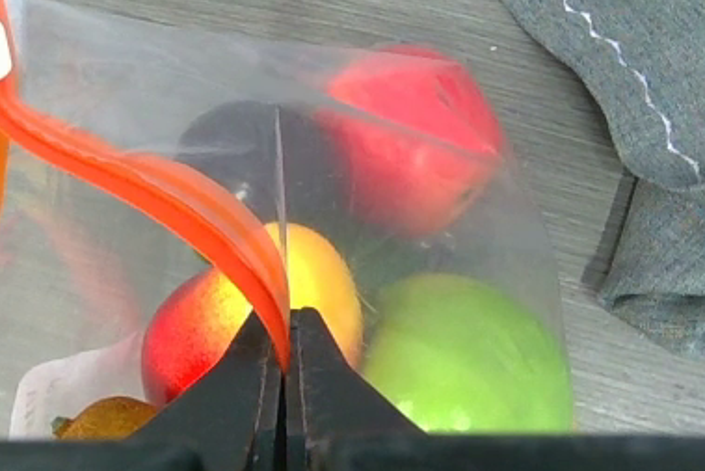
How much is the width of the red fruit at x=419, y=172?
0.075 m.
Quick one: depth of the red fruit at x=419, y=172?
0.334 m.
